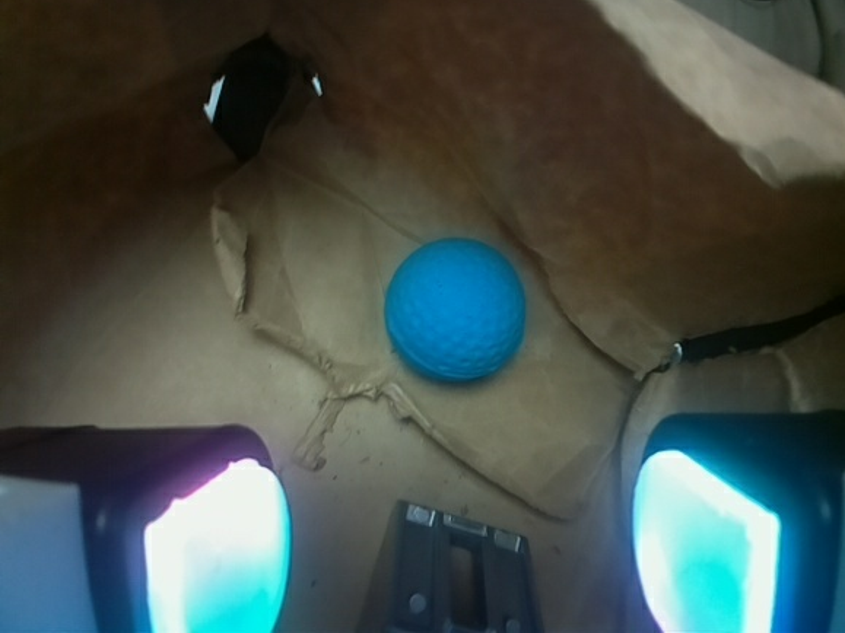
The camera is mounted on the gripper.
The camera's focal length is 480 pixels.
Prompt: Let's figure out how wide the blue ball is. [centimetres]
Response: around 4.1 cm

